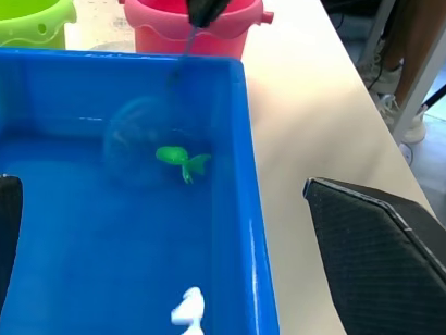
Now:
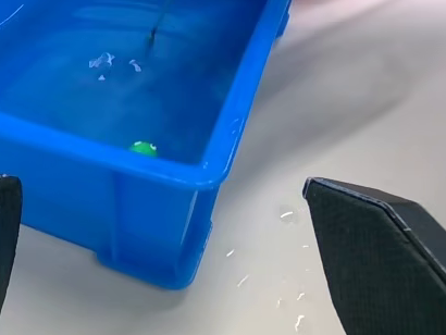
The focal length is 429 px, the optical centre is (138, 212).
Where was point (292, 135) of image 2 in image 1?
hidden
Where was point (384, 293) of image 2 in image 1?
on the gripper
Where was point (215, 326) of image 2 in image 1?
out of view
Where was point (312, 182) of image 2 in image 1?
on the gripper
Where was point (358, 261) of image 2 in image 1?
on the gripper
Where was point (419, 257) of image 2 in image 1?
on the gripper
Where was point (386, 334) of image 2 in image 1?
on the gripper
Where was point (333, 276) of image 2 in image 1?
on the gripper
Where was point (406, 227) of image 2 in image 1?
on the gripper
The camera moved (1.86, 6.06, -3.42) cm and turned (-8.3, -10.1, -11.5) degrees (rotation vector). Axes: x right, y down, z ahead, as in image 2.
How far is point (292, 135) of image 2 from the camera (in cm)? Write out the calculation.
Match in image 1: hidden, so can't triangulate
Depth ≈ 29.7 cm
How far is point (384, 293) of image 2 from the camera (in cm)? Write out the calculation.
Match in image 1: it moves with the camera, so can't triangulate
Depth ≈ 7.0 cm
